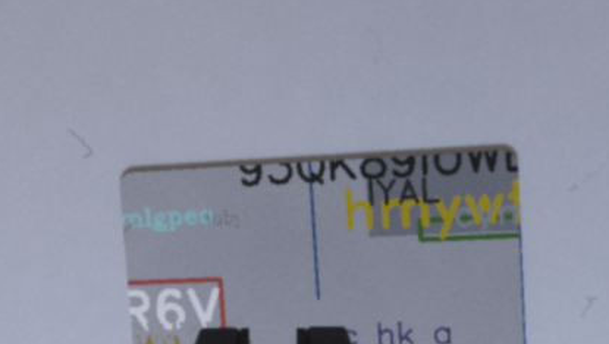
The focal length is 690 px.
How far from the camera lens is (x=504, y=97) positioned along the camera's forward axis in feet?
0.48

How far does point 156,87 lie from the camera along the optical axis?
151mm

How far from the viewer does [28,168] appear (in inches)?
6.12

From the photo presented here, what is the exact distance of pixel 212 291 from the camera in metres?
0.15

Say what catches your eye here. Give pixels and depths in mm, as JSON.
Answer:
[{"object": "card", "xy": [333, 263], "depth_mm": 151}]

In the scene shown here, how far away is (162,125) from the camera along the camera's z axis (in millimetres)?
152

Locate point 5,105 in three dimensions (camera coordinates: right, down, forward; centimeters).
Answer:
(-6.8, -1.5, 15.5)

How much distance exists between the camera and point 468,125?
147 mm

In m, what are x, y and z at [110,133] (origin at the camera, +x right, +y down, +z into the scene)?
(-0.043, -0.009, 0.153)

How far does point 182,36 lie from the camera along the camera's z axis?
0.15m

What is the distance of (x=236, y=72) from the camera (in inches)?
5.90
